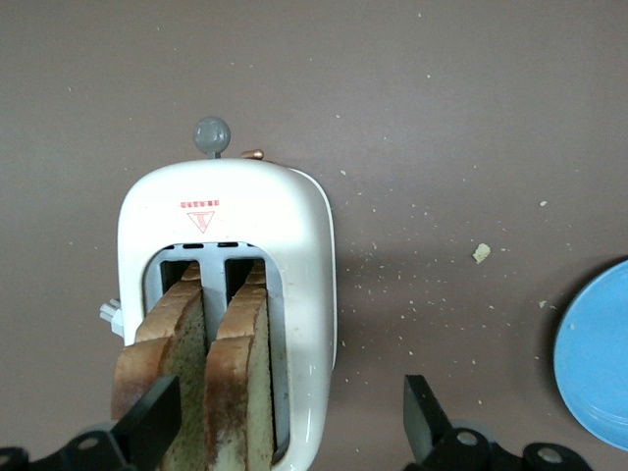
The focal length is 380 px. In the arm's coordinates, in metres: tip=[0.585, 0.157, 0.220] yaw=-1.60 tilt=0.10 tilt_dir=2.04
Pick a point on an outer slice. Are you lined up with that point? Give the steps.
Outer slice: pixel (167, 348)
Where the gripper would land: (310, 325)
Error right in the image ≈ -0.063 m
Error up in the image ≈ 0.008 m, ignoring height (the point only appears below the landing spot because of the viewpoint)
Image right, in the arm's axes = (cos(yaw), sin(yaw)) = (cos(-1.60), sin(-1.60)) = (-0.029, -1.000)
Image up, in the arm's axes = (-sin(yaw), cos(yaw)) = (1.000, -0.029)
Move = error right × image right + error up × image up = -0.063 × (-0.029, -1.000) + 0.008 × (1.000, -0.029) = (0.010, 0.063) m
Target = tip + move = (0.585, 0.157) + (0.010, 0.063) = (0.595, 0.220) m
Distance to move = √(0.010² + 0.063²) = 0.064 m
Lined up (within 0.02 m)? 0.064 ≥ 0.02, so no
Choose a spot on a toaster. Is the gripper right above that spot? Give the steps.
Toaster: pixel (304, 246)
Where the gripper would land: (310, 325)
Error right in the image ≈ -0.002 m
Error up in the image ≈ 0.048 m
Image right, in the arm's axes = (cos(yaw), sin(yaw)) = (cos(-1.60), sin(-1.60)) = (-0.029, -1.000)
Image up, in the arm's axes = (-sin(yaw), cos(yaw)) = (1.000, -0.029)
Move = error right × image right + error up × image up = -0.002 × (-0.029, -1.000) + 0.048 × (1.000, -0.029) = (0.048, 0.001) m
Target = tip + move = (0.585, 0.157) + (0.048, 0.001) = (0.633, 0.158) m
Distance to move = √(0.048² + 0.001²) = 0.048 m
Lined up (within 0.02 m)? 0.048 ≥ 0.02, so no
